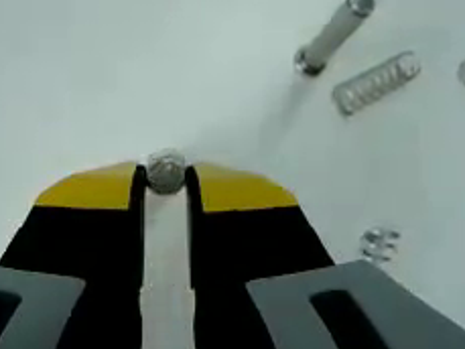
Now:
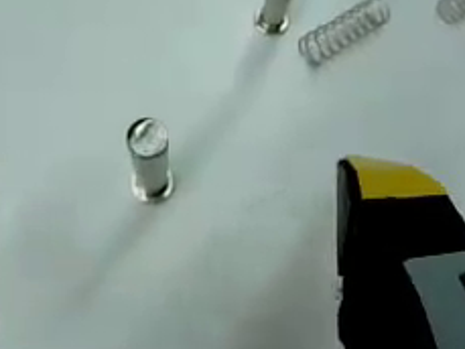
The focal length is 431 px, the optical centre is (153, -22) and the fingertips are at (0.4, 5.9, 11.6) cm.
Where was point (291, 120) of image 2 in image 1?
[311, 165]
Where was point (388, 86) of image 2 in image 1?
[405, 142]
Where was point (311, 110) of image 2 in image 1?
[333, 157]
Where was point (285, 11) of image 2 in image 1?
[328, 57]
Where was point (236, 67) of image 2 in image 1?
[271, 104]
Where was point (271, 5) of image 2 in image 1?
[315, 48]
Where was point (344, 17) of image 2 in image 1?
[378, 68]
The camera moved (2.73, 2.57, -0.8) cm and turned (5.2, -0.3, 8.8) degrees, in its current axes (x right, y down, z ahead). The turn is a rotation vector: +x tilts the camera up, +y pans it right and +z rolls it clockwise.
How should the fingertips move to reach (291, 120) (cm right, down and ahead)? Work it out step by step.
Same point in image 1: (311, 165)
Lens distortion: too large to triangulate
Depth by eye ≈ 17.1 cm
Right of the camera ≈ 5.9 cm
Down from the camera ≈ 6.1 cm
From the fingertips = (right, down, depth) − fingertips = (5.9, 6.1, 17.1) − (0.4, 5.9, 11.6) = (5.5, 0.2, 5.5) cm
Is that point where the fingertips would close? no
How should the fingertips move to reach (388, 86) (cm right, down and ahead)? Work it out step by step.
Same point in image 1: (405, 142)
Lens distortion: too large to triangulate
Depth by eye ≈ 17.8 cm
Right of the camera ≈ 11.1 cm
Down from the camera ≈ 5.1 cm
From the fingertips = (right, down, depth) − fingertips = (11.1, 5.1, 17.8) − (0.4, 5.9, 11.6) = (10.7, -0.8, 6.2) cm
Is that point where the fingertips would close? no
